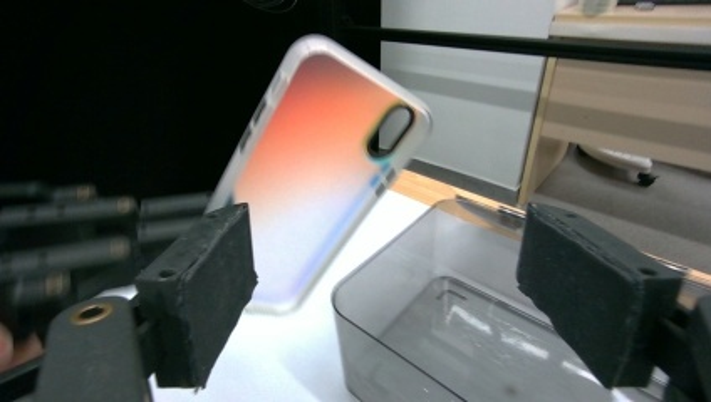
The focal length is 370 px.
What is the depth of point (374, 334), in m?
0.323
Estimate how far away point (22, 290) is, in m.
0.119
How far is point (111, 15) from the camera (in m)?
0.941
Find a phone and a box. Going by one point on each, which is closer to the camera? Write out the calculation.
Phone: at (339, 128), depth ≈ 15.6 cm
Box: at (448, 339), depth ≈ 32.6 cm
Depths: 15.6 < 32.6
Answer: phone
